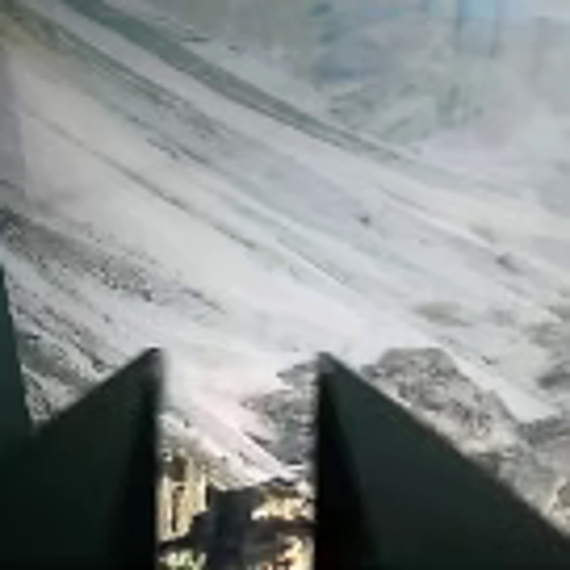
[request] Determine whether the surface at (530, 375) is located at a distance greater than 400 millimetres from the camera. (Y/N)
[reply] Y
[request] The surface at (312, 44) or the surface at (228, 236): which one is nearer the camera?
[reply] surface at (228, 236)
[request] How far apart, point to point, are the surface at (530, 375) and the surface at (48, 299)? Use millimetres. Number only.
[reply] 285
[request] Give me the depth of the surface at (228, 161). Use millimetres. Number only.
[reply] 630
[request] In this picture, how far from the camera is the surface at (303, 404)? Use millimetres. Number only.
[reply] 519
